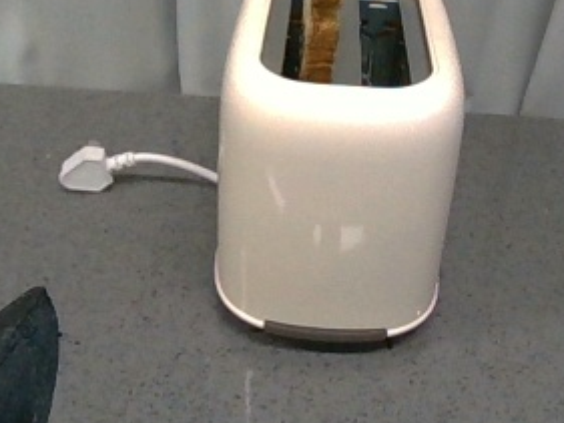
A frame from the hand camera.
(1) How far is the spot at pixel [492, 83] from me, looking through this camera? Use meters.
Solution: About 0.696m.
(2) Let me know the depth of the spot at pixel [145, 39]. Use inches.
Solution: Estimated at 27.2in.
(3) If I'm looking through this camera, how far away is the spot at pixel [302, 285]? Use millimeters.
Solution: Maybe 436mm.
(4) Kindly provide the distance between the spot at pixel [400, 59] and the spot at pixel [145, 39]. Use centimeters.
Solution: ~30.4cm
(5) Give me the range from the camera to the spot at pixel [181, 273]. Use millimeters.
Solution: It's about 519mm away.
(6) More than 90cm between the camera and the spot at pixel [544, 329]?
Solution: No.
